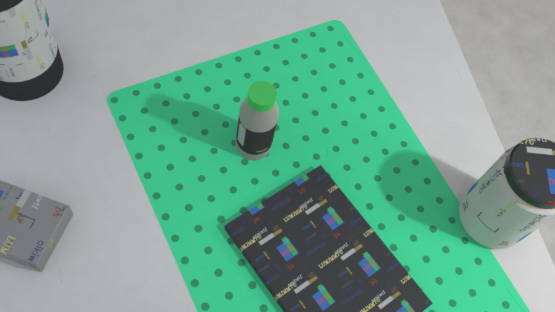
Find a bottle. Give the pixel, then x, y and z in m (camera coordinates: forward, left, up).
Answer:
(257, 121), at (0.654, 0.021, 0.036)

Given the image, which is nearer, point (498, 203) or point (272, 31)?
point (498, 203)

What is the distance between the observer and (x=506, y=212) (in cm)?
63.6

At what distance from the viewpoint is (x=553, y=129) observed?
1626 millimetres

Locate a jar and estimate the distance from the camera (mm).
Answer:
(511, 195), 617 mm

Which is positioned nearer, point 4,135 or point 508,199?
point 508,199

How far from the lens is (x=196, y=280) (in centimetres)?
65.6

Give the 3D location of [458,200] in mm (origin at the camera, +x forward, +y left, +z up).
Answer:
(737, -214, -53)

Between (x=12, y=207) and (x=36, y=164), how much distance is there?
6.7cm

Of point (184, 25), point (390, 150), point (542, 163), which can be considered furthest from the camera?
point (184, 25)

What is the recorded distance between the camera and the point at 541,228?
148.9 centimetres

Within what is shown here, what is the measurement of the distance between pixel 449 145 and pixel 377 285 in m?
0.213

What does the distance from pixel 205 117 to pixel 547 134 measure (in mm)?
1176

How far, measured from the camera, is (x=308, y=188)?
27.89 inches

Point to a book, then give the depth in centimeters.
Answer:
(322, 252), 67.5 centimeters

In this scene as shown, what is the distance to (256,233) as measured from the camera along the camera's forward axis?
676 millimetres

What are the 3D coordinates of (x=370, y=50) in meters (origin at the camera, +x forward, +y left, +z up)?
(0.824, -0.124, 0.140)

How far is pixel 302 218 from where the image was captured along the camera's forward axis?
690 millimetres

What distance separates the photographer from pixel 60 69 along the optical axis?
739mm

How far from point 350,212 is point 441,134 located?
171 mm
